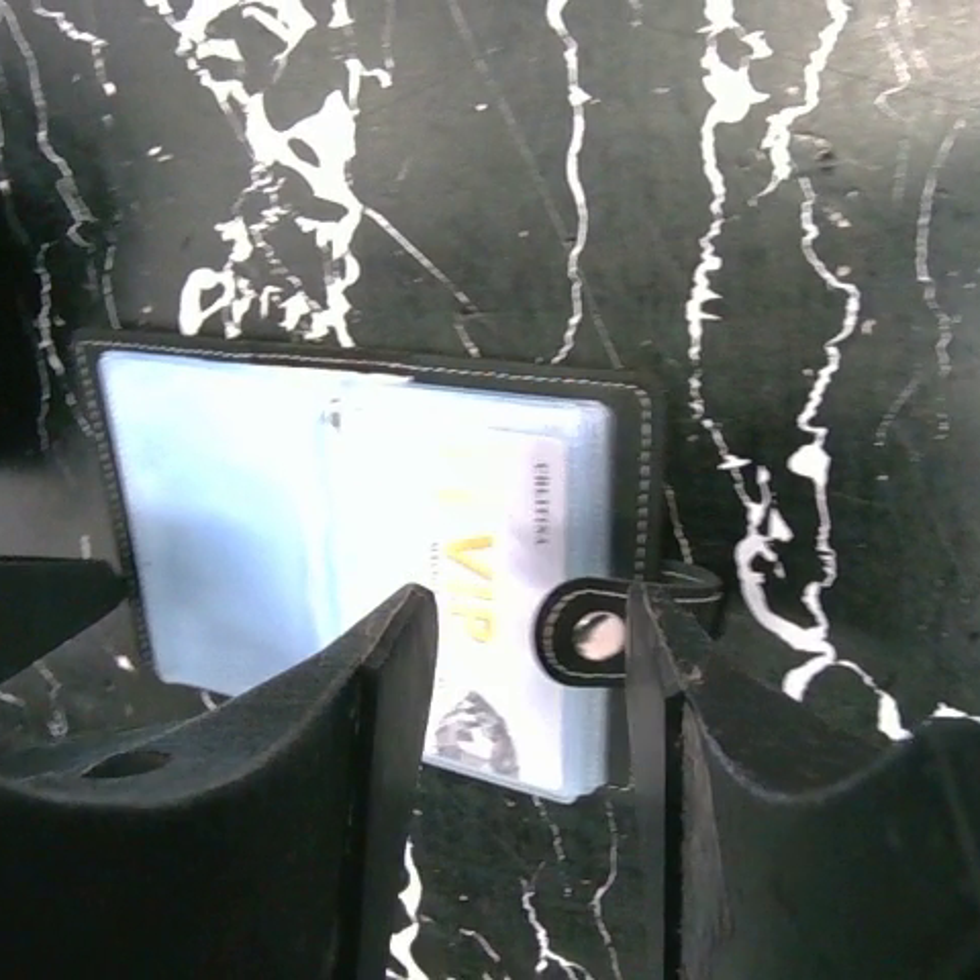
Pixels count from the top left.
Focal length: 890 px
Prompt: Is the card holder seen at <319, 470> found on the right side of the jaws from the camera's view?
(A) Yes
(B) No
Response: (B)

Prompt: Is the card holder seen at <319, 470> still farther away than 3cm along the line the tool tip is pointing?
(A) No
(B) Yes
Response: (B)

